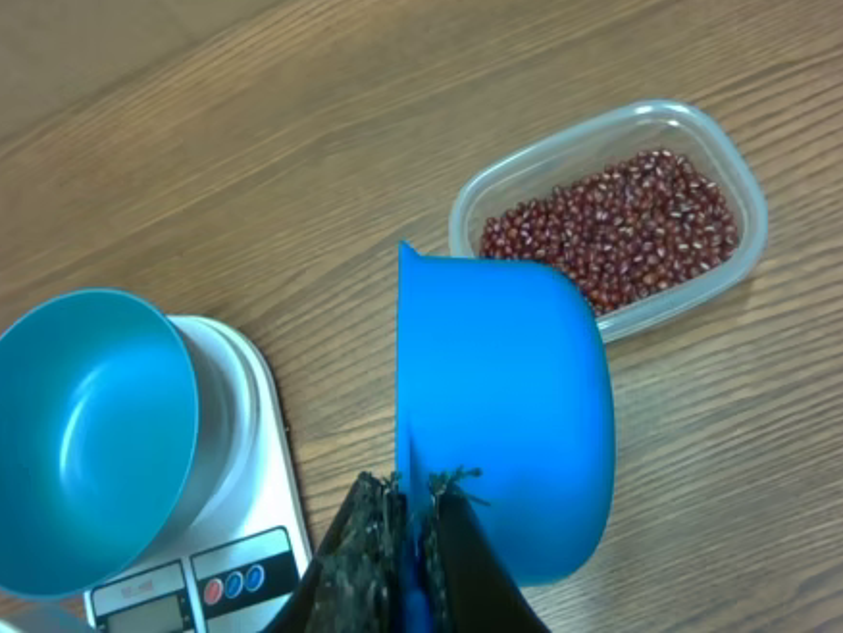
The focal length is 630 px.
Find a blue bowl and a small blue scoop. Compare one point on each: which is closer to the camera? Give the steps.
Blue bowl: at (72, 439), depth ≈ 41.1 cm
Small blue scoop: at (503, 412), depth ≈ 9.6 cm
Comparison: 9.6 < 41.1
Answer: small blue scoop
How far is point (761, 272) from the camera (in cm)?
37.6
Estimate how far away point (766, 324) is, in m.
0.366
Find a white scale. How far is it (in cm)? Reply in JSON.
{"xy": [212, 583], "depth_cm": 38.2}
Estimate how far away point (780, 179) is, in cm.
39.0
